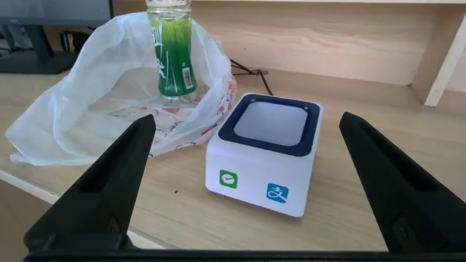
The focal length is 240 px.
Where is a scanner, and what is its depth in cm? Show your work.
Pixel: (266, 164)
Endpoints: (209, 142), (313, 161)
Size in the image = √((313 - 209)² + (161 - 142)²) = 106 px
Physical size ≈ 9.5 cm
Distance = focal length × physical size / size in the image = 240 × 9.5 / 106 = 21.5 cm
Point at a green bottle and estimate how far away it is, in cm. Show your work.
Pixel: (173, 62)
Endpoints: (155, 52), (190, 49)
Size in the image = √((190 - 155)² + (52 - 49)²) = 35 px
Physical size ≈ 5.8 cm
Distance = focal length × physical size / size in the image = 240 × 5.8 / 35 = 39.8 cm
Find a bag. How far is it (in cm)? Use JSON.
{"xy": [65, 124], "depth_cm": 30.7}
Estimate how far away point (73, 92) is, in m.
0.36
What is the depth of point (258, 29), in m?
0.58
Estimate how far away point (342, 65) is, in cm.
54.3
